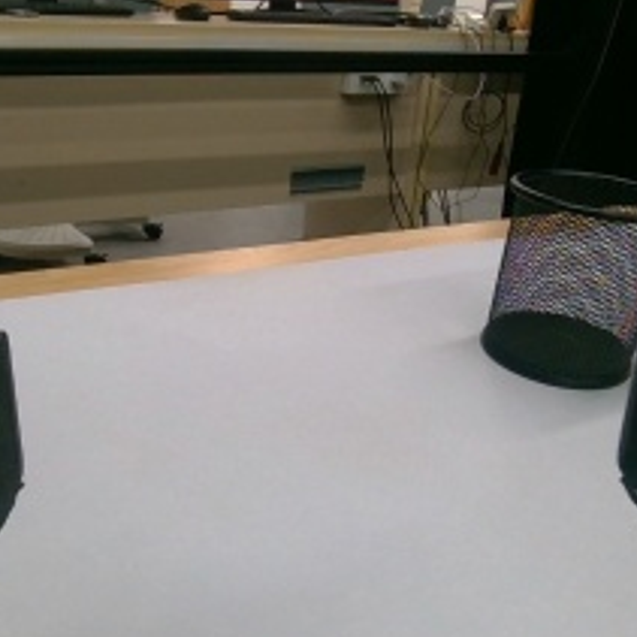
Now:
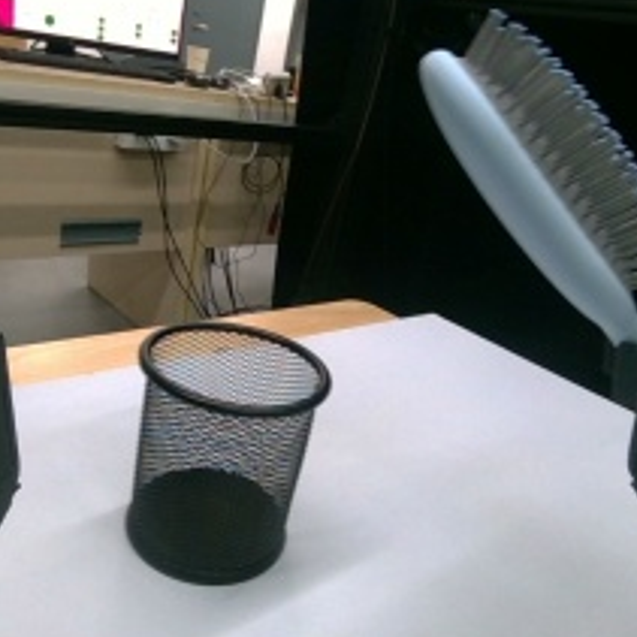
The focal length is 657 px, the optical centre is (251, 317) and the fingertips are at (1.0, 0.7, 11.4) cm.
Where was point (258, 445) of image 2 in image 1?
[628, 254]
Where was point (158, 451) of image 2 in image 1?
[519, 274]
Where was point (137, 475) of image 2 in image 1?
[495, 300]
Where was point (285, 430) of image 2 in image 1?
out of view
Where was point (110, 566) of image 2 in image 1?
[478, 371]
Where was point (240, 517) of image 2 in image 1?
[585, 345]
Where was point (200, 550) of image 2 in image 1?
[560, 363]
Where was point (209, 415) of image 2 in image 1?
[585, 221]
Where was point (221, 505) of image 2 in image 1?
[567, 337]
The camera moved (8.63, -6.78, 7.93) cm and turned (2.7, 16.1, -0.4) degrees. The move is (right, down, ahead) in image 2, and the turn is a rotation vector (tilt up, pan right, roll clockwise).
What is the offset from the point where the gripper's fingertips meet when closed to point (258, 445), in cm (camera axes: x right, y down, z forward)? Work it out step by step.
In image 1: (628, 254)
Lens distortion: small
Without the rotation = (628, 254) rotated by (-2.7, -16.1, 0.4) degrees = (411, 292)
Parallax in x = 411 - 258 = 153 px
Pixels from centre = 411 - 251 = 160 px
Depth = (focal length * move right - pixels from centre * move ahead) / parallax = (657 * 8.63 - 160 * 7.93) / 153 = (5669.91 - 1268.8) / 153 = 4401.11 / 153 = 28.8 cm
Right of the camera = (x - centre x) * depth / focal length = (258 - 251) * 28.8 / 657 = 0.3 cm
Down from the camera = (y - centre y) * depth / focal length = (445 - 317) * 28.8 / 657 = 5.6 cm
Offset = (right, down, depth) - fingertips = (0.3, 5.6, 28.8) - (1.0, 0.7, 11.4) = (-0.7, 4.9, 17.4) cm
Is that point where the fingertips would close? no
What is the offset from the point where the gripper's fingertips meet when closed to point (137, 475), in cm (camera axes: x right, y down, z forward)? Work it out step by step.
In image 1: (495, 300)
Lens distortion: small
Without the rotation = (495, 300) rotated by (-2.7, -16.1, 0.4) degrees = (300, 332)
Parallax in x = 300 - 137 = 163 px
Pixels from centre = 300 - 251 = 49 px
Depth = (focal length * move right - pixels from centre * move ahead) / parallax = (657 * 8.63 - 49 * 7.93) / 163 = (5669.91 - 388.57) / 163 = 5281.34 / 163 = 32.4 cm
Right of the camera = (x - centre x) * depth / focal length = (137 - 251) * 32.4 / 657 = -5.6 cm
Down from the camera = (y - centre y) * depth / focal length = (475 - 317) * 32.4 / 657 = 7.8 cm
Offset = (right, down, depth) - fingertips = (-5.6, 7.8, 32.4) - (1.0, 0.7, 11.4) = (-6.6, 7.1, 21.0) cm
Is that point where the fingertips would close? no
